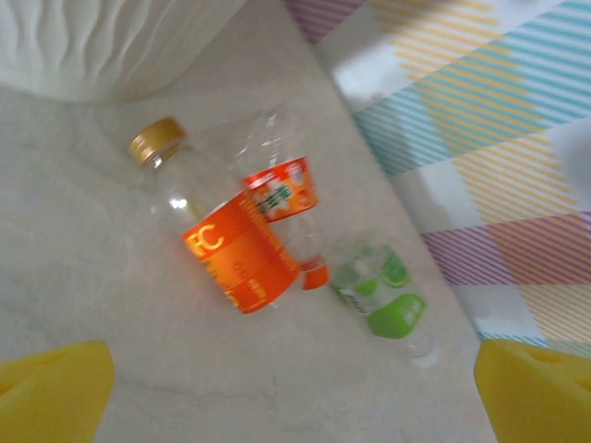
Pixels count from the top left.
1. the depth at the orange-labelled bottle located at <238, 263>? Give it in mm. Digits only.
253
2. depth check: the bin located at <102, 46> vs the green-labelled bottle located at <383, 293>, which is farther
green-labelled bottle
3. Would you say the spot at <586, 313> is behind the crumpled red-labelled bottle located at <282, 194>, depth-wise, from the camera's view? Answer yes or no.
yes
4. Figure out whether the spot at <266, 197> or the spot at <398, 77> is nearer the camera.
spot at <266, 197>
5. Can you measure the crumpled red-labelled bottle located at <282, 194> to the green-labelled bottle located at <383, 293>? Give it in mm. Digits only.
133
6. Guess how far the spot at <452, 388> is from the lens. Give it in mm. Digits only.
454
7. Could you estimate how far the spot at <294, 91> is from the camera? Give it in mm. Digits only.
372
